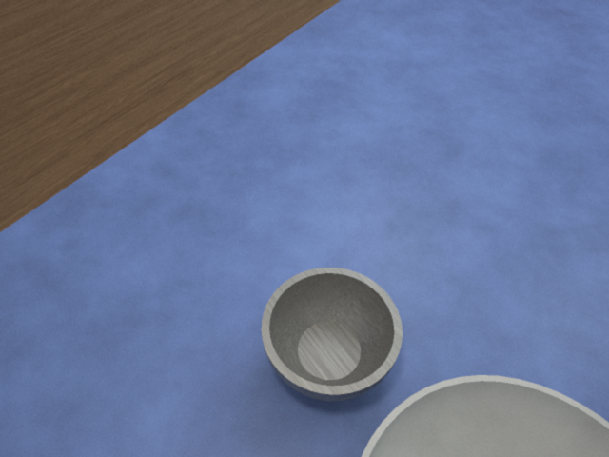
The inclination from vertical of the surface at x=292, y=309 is 30°.
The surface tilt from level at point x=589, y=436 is 65°.
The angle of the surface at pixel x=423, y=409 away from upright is 26°.
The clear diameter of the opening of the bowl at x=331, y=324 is 3 inches.
